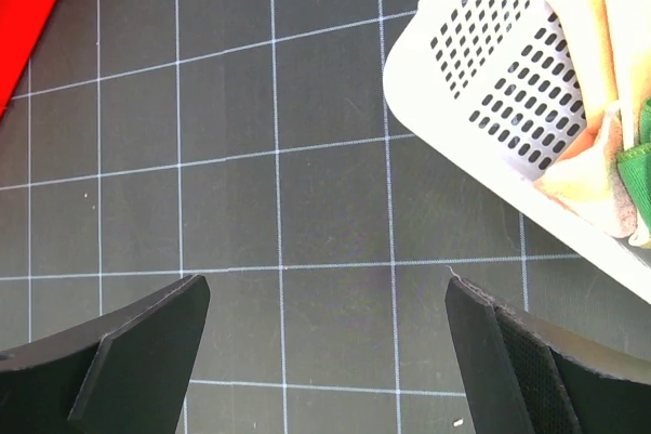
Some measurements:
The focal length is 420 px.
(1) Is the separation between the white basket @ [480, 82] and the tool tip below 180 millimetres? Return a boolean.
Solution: False
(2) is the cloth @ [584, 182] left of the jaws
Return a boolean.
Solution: False
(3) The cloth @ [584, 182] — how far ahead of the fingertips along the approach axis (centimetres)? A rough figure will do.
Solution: Approx. 9 centimetres.
